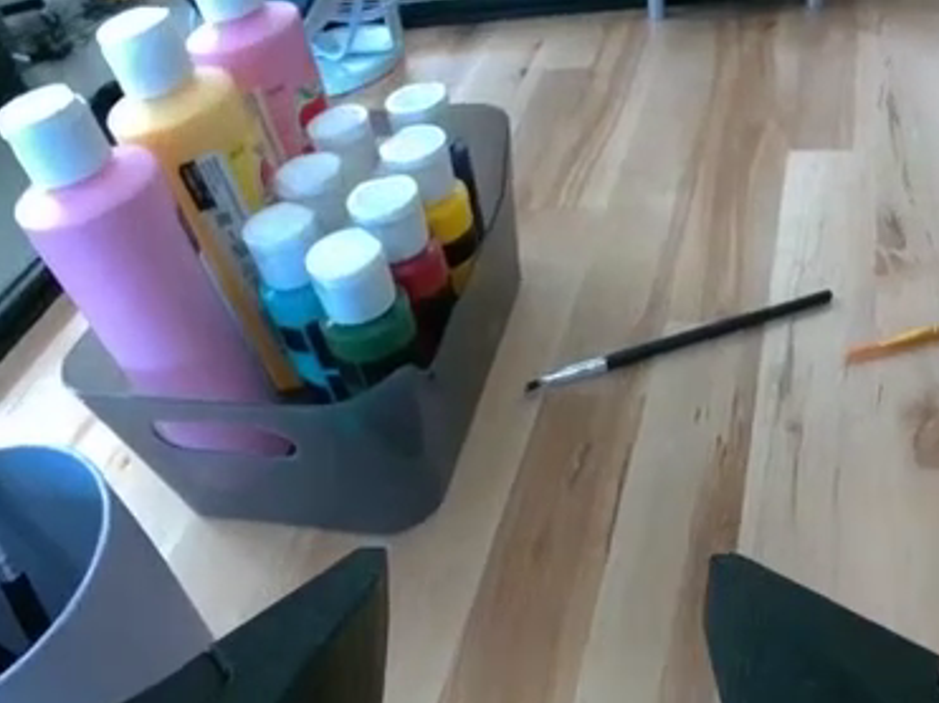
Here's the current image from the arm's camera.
Operator: How far is the fingertip position from the dark grey tray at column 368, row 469?
Robot: 19.0 cm
Operator: How far is the fingertip position from the pink bottle at column 97, row 213?
Robot: 21.9 cm
